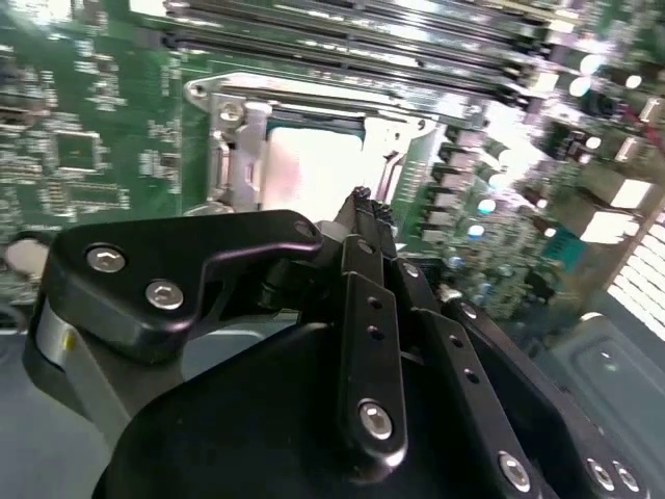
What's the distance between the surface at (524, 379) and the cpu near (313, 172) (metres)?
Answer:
0.115
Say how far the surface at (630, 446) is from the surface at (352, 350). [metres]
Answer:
0.172
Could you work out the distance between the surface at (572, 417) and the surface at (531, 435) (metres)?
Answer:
0.009
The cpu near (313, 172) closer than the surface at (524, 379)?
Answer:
Nope.
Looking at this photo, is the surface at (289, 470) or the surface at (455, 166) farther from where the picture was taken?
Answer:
surface at (455, 166)
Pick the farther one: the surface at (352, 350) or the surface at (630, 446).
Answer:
surface at (630, 446)
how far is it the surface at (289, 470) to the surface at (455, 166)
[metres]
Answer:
0.164
